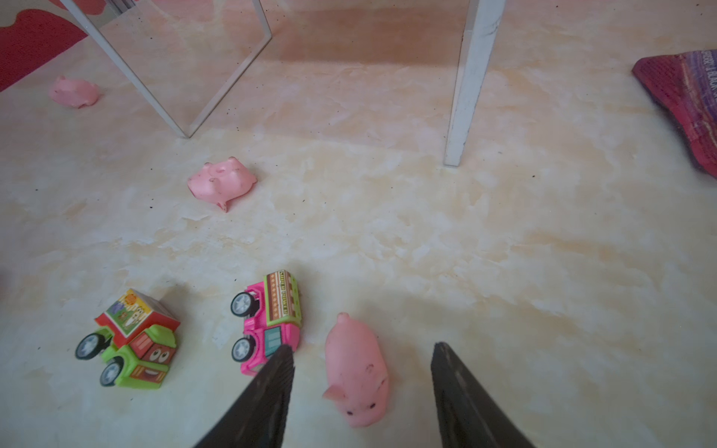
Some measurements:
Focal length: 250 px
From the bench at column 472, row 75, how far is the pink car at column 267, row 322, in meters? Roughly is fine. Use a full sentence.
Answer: From the bench at column 472, row 75 to the pink car at column 267, row 322 it is 0.18 m.
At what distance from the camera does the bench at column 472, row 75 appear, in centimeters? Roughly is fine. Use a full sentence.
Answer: The z-distance from the camera to the bench at column 472, row 75 is 15 cm.
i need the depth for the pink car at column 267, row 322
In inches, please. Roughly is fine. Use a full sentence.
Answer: The pink car at column 267, row 322 lies at roughly 6 in from the camera.
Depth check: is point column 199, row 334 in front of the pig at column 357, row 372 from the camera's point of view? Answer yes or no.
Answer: no
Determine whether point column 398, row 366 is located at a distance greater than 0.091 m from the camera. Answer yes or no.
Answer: yes
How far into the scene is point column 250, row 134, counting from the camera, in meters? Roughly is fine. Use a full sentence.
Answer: The camera is separated from point column 250, row 134 by 0.27 m.
